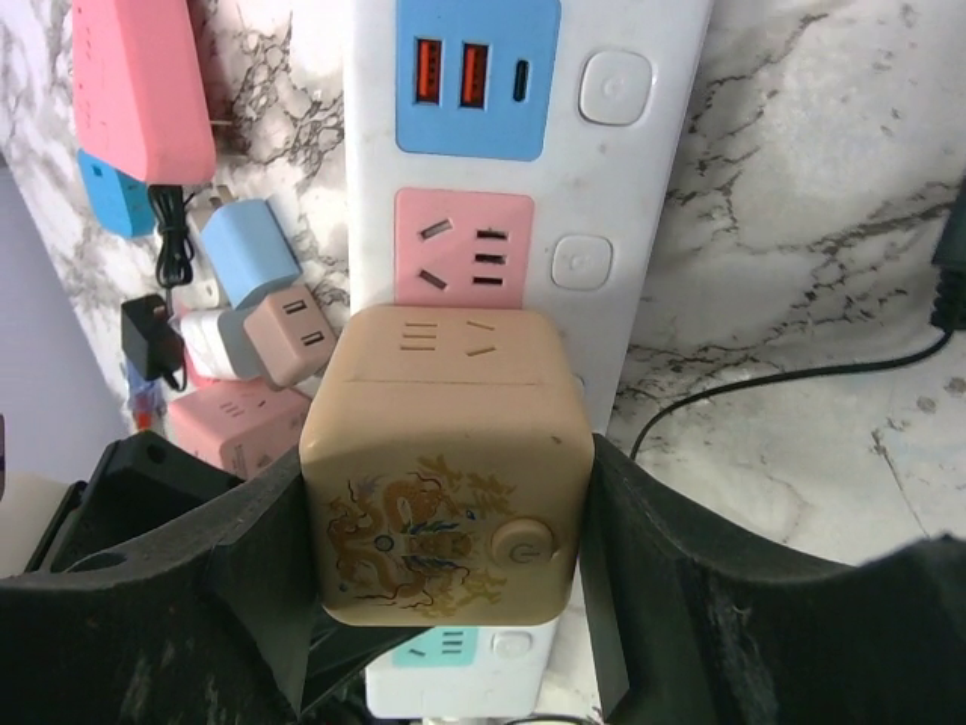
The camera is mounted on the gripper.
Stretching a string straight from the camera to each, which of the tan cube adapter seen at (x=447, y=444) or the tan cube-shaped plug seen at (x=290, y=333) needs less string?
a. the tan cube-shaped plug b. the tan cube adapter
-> b.
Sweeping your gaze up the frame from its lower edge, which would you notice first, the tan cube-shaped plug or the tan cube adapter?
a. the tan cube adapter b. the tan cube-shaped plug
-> a.
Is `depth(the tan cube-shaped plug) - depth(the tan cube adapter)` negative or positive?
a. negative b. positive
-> b.
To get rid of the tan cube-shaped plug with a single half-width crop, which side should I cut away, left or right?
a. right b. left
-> b.
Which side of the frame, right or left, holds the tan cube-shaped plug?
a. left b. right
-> a.
